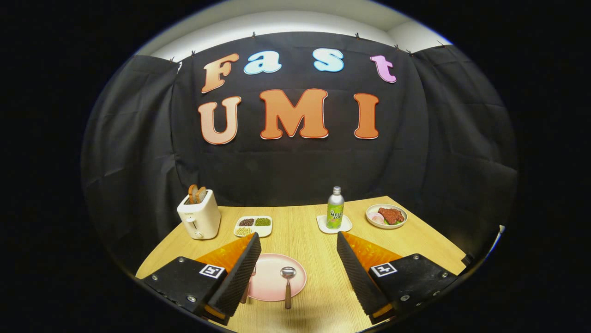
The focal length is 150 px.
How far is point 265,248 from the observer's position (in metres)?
0.45

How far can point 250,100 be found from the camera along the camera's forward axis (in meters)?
0.69

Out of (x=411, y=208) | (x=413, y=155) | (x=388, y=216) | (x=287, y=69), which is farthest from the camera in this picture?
(x=411, y=208)

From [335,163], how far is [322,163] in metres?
0.07

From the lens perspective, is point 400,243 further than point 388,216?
No

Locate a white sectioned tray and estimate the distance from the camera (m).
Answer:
(253,226), 0.550 m

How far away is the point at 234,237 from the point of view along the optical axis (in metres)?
0.49

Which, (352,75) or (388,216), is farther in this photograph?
(352,75)

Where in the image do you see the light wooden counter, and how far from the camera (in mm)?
(318, 249), 435 mm

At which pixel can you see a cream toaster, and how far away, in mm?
[199, 218], 415 mm

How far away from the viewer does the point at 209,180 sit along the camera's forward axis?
0.84 meters

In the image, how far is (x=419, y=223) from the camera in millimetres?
473

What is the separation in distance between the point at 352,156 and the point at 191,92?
43.49 inches

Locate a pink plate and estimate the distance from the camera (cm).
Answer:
[274, 276], 31.4 cm

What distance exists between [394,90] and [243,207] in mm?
1193

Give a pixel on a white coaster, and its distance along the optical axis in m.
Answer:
[346,226], 0.545 m

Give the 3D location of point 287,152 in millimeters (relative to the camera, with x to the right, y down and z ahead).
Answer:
(-57, -119, 786)

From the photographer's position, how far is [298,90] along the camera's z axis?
676 mm

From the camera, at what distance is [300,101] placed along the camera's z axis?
0.69 meters

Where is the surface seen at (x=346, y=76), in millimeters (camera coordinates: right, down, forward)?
(264, -618, 647)

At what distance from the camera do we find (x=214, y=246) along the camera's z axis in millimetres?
424

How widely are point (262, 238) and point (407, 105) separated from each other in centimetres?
115.4

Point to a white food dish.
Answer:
(387, 216)
